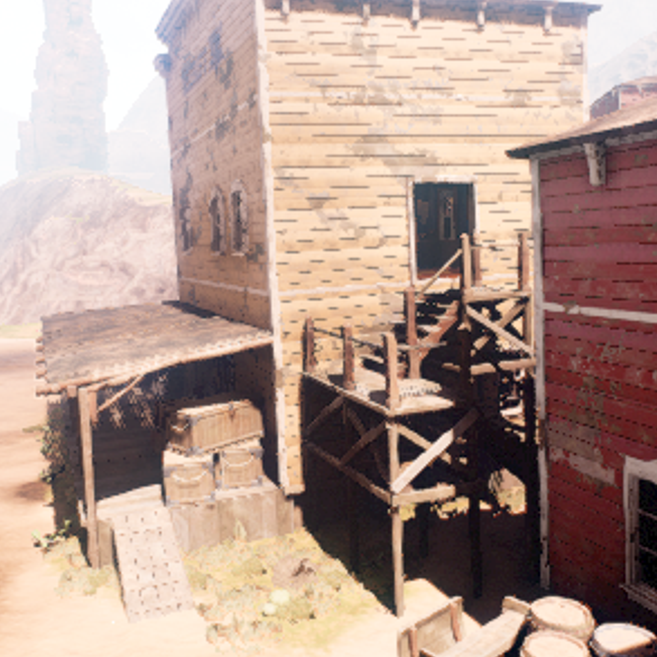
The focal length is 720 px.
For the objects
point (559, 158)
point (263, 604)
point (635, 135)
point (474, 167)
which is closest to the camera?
point (635, 135)

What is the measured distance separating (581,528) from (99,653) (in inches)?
286

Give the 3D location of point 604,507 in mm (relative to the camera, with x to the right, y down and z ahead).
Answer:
(3390, 2185, 9266)

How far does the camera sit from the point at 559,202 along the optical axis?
370 inches

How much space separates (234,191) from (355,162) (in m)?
3.03

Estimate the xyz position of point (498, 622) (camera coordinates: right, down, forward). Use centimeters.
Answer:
(195, 338, 871)

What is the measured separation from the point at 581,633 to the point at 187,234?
55.9 ft

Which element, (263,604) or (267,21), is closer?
(263,604)

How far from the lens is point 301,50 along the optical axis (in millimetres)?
14171

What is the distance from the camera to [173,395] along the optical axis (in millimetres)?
24073

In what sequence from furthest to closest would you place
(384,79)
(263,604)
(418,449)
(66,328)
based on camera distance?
1. (66,328)
2. (384,79)
3. (418,449)
4. (263,604)

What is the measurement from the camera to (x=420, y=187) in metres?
24.2

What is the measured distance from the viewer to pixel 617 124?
8.20m

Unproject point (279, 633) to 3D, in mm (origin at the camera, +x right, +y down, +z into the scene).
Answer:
(-804, 4695, 11437)

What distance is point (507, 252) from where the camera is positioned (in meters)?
16.6

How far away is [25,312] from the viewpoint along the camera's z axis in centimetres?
5619

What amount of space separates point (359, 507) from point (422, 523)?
2.36 meters

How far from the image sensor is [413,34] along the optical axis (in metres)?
15.1

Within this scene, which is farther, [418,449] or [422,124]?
[422,124]

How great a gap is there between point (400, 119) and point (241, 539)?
9275 mm

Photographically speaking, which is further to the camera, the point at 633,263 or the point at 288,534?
the point at 288,534

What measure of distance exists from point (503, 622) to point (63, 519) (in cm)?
1110

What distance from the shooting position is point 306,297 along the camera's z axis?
48.4 ft
